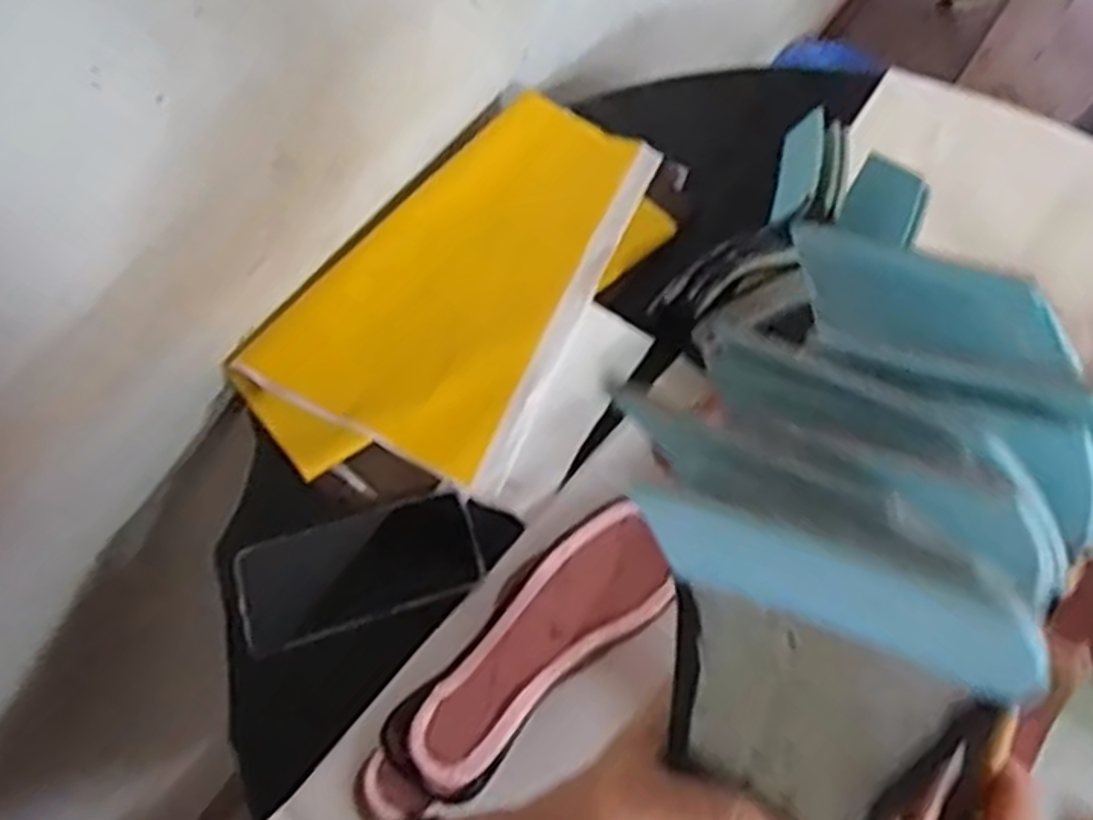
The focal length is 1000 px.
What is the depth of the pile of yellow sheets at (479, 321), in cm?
83.9
